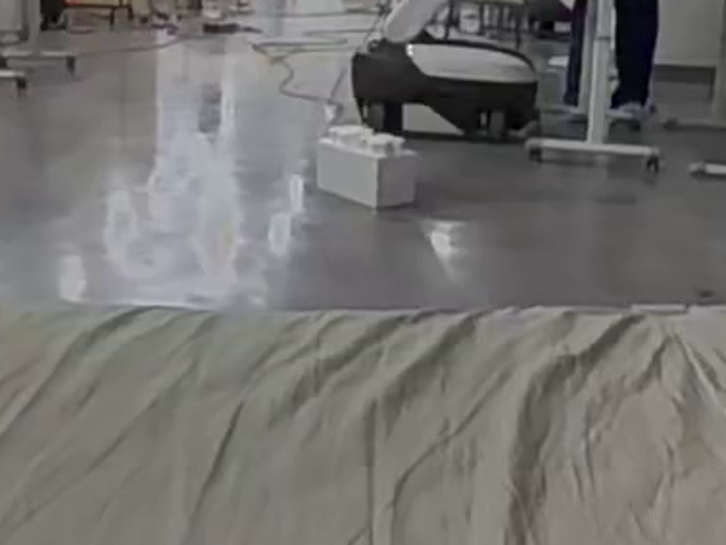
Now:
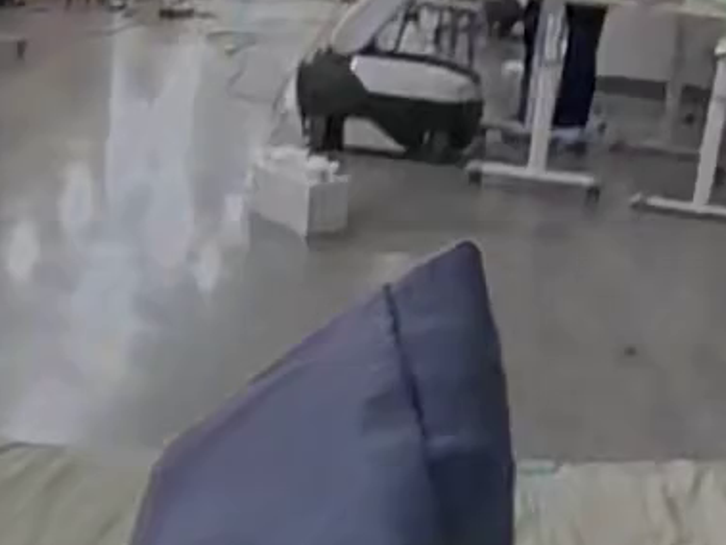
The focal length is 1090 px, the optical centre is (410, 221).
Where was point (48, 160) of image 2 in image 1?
[100, 167]
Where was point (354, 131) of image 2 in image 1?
[412, 115]
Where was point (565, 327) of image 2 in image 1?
[638, 282]
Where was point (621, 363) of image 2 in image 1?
[697, 310]
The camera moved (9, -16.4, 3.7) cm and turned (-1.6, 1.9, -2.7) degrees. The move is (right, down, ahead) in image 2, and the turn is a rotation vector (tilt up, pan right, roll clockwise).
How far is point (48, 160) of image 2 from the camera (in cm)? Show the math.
Same point in image 1: (100, 167)
Lens distortion: too large to triangulate
Estimated depth ~ 377.2 cm
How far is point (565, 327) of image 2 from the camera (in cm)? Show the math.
Same point in image 1: (638, 282)
Lens distortion: small
With the camera's turn undone = (638, 282) rotated by (1.6, -1.9, 2.7) degrees = (598, 261)
Parallax in y = 261 - 327 = -66 px
Pixels from centre = 261 - 221 = 40 px
Depth = (focal length * move down - pixels from centre * move ahead) / parallax = (1090 * (-16.4) - 40 * 3.7) / (-66) = (-17876 - 148) / (-66) = -18024 / (-66) = 273.1 cm
